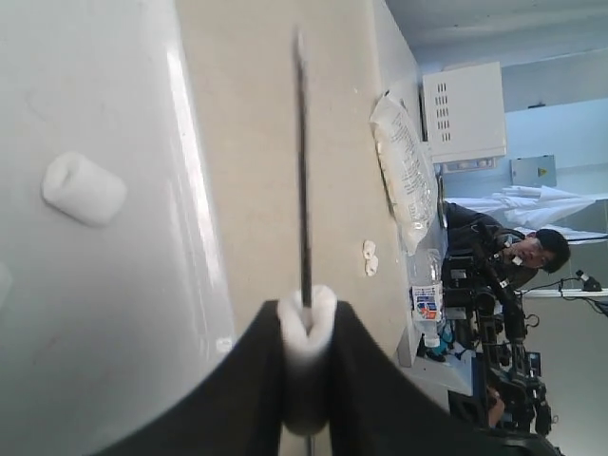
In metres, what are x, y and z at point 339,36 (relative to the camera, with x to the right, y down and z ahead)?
(0.053, -0.240, 0.665)

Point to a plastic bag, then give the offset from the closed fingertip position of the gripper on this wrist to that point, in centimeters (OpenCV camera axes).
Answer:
(405,170), offset (17.8, -9.5, 70.0)

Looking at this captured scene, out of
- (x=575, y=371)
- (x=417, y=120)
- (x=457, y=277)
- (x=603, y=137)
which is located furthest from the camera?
(x=603, y=137)

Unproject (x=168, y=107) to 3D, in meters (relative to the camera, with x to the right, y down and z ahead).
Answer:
(-0.073, -0.054, 0.255)

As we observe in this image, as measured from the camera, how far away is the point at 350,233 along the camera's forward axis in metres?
0.590

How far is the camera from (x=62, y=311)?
0.180 m

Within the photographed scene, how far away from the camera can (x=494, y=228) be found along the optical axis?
6.417 feet

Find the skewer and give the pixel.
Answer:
(304, 170)

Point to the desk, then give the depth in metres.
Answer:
[257, 142], 0.367 metres

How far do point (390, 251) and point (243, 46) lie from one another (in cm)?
53.8

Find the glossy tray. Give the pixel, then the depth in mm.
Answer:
(94,95), 209 mm

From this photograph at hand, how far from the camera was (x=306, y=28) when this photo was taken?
523mm

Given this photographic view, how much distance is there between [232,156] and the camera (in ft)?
1.064

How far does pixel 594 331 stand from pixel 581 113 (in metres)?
2.022

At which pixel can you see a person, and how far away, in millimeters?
[541, 249], 1615 millimeters

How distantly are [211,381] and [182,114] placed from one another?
0.207 m

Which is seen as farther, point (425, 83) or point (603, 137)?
point (603, 137)

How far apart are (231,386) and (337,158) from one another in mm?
513

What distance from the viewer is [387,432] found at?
6.4 centimetres

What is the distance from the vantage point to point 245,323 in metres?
0.314

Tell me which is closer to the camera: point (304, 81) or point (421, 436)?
point (421, 436)

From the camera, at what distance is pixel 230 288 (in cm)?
30.1

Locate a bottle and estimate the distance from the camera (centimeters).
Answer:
[428,295], 92.1 centimeters
